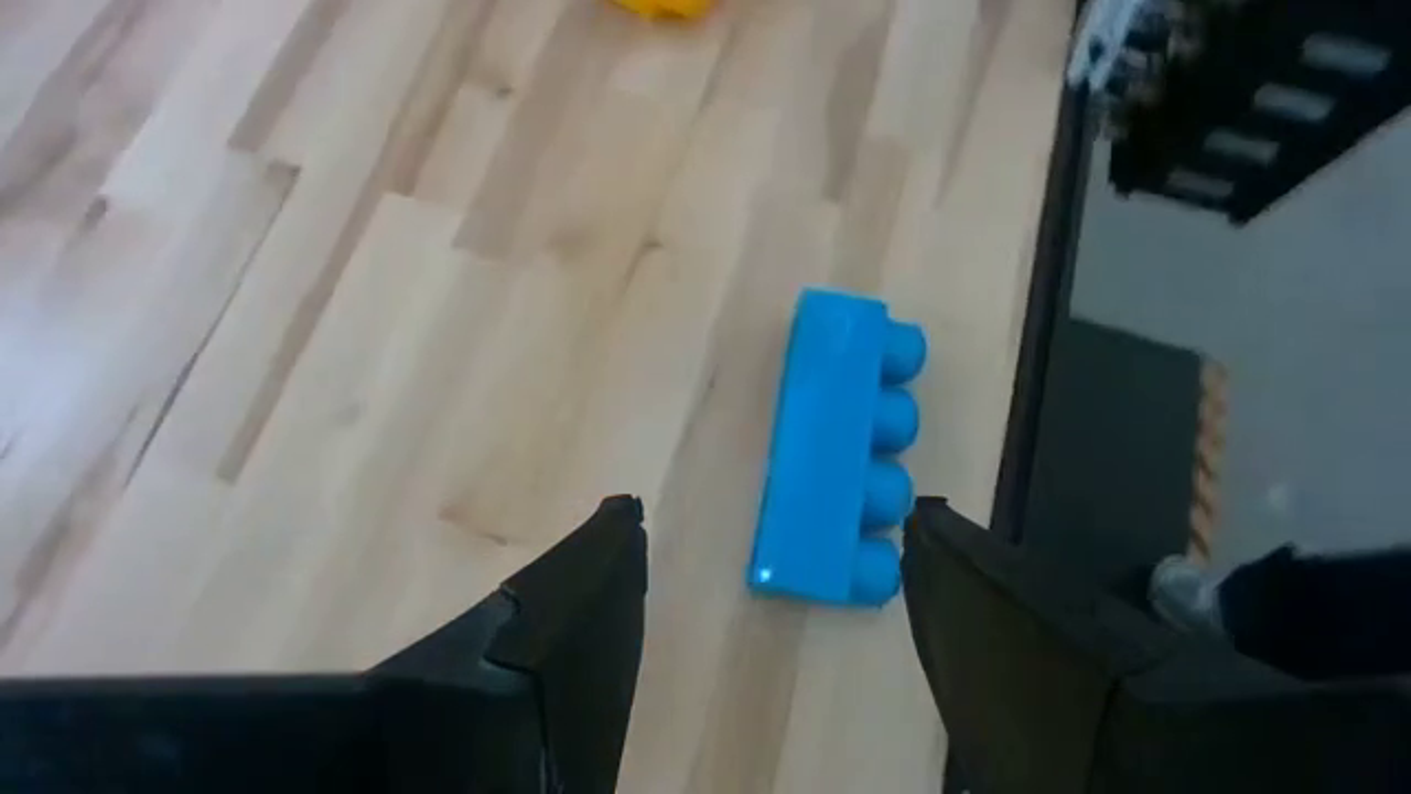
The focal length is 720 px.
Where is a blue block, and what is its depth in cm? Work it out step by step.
Location: (845, 417)
Edges: (820, 601), (867, 298)
Apparent size = sqrt((867 - 820)^2 + (601 - 298)^2) = 307 px
Actual size ≈ 12.8 cm
Distance = focal length * actual size / apparent size = 720 * 12.8 / 307 = 30.0 cm
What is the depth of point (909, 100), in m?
0.378
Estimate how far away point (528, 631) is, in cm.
6.5
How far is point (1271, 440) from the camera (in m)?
1.224
